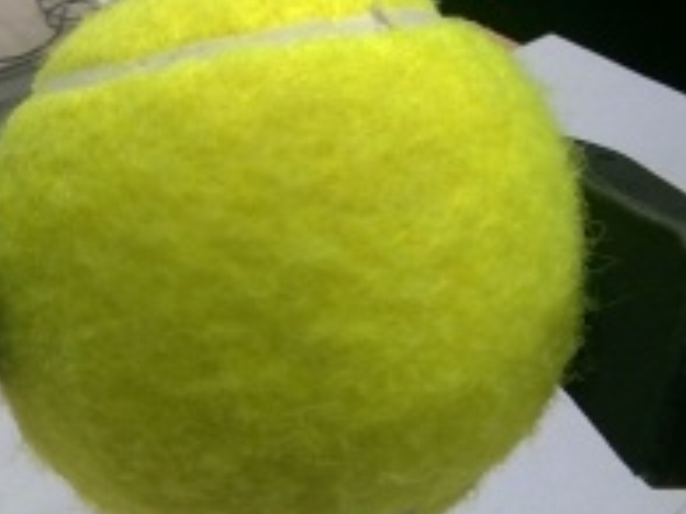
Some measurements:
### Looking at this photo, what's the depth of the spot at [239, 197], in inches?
Looks like 2.6 inches.

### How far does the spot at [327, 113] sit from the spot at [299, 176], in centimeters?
That's roughly 0.6 centimeters.

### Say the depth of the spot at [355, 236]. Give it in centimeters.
The depth is 6.8 centimeters.

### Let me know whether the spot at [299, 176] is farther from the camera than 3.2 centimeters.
Yes

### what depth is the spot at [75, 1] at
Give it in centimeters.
Maybe 214.6 centimeters.

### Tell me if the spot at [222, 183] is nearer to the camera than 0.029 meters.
No

